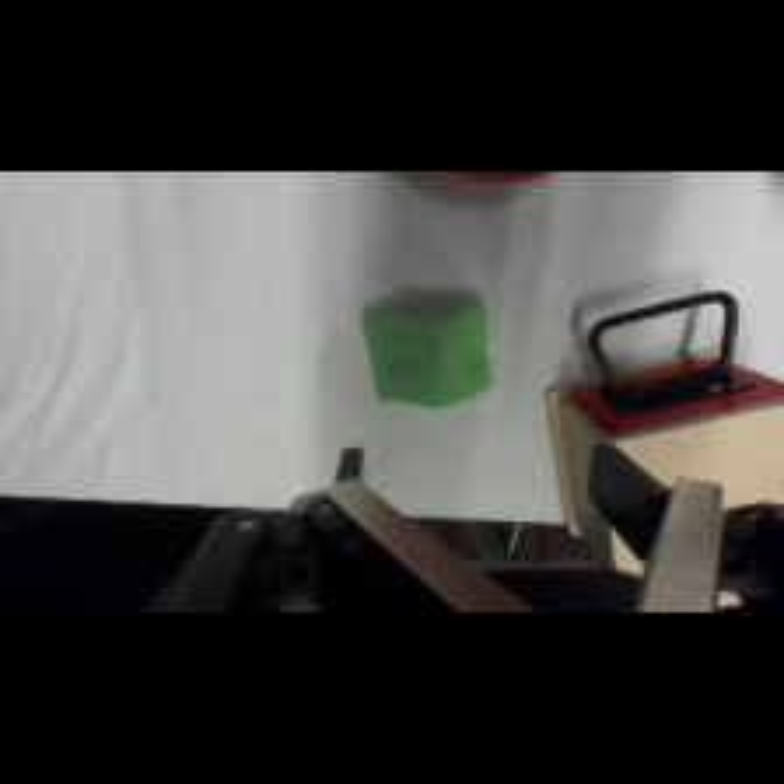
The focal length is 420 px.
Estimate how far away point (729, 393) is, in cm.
29.0
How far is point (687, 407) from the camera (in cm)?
28.8
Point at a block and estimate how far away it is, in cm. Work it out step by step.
Location: (425, 348)
Endpoints: (423, 288), (430, 403)
Span in the image = √((430 - 423)² + (403 - 288)²) = 115 px
Actual span ≈ 9.5 cm
Depth = focal length × actual span / span in the image = 420 × 9.5 / 115 = 34.7 cm
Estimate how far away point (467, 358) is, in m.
0.333
